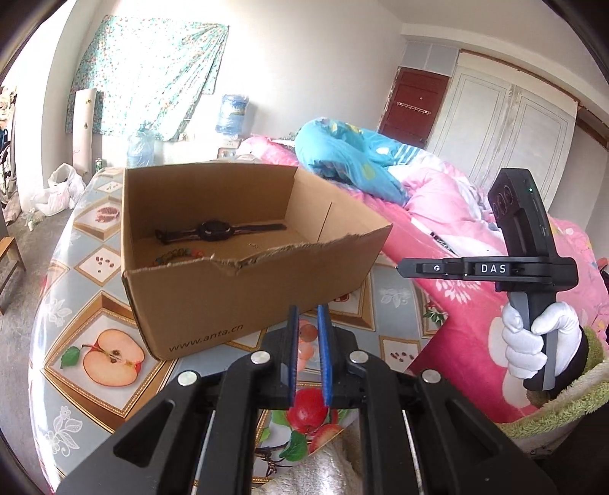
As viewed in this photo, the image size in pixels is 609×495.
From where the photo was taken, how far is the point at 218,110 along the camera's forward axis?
173.6cm

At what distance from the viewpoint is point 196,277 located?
144 millimetres

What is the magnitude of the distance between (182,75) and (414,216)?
2.094 meters

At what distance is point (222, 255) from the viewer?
321 millimetres

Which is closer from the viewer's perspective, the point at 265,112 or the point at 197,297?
the point at 197,297

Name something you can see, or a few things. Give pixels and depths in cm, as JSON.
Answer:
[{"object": "fruit-print cloth", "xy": [114, 354], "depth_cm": 15.6}]

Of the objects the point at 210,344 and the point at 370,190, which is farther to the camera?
the point at 370,190

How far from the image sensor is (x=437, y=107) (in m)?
2.104

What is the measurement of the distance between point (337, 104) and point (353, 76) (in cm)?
44.4

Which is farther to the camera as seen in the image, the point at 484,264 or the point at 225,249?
the point at 225,249

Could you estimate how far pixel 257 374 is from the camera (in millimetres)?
70

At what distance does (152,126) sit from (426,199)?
211.7 cm

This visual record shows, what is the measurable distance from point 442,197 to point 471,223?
0.393 feet

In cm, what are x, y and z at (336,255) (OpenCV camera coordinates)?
(3.3, -0.2, 24.4)

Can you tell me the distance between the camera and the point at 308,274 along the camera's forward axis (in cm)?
23.1

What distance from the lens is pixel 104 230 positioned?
27.8 cm

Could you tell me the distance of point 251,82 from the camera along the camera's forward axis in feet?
5.625

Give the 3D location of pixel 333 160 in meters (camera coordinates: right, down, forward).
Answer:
(0.083, -0.276, 0.631)
